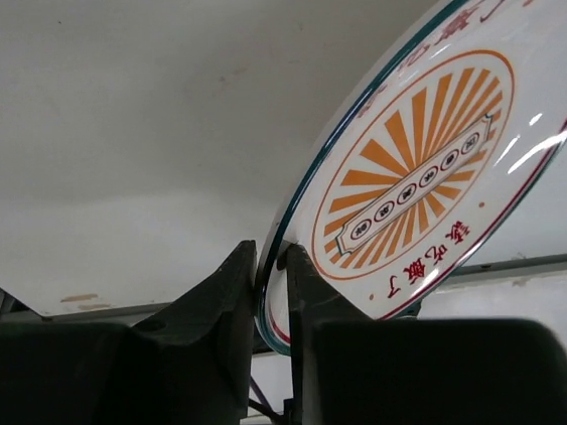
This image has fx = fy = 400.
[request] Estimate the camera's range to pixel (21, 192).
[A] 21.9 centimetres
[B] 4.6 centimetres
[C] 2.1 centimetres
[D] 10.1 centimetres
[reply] A
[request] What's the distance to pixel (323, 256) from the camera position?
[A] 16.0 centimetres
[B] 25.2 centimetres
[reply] A
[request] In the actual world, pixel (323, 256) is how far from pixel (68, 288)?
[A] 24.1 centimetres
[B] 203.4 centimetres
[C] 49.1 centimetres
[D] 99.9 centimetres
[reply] A
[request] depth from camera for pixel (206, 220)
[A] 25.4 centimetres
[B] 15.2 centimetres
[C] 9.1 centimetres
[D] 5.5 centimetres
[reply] A
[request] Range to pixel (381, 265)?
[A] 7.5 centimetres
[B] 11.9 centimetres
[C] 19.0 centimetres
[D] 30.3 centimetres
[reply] C
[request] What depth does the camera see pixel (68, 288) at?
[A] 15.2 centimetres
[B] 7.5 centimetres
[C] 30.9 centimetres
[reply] C
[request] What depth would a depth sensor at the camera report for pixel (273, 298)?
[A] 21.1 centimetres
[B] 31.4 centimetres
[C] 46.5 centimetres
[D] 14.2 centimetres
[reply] D
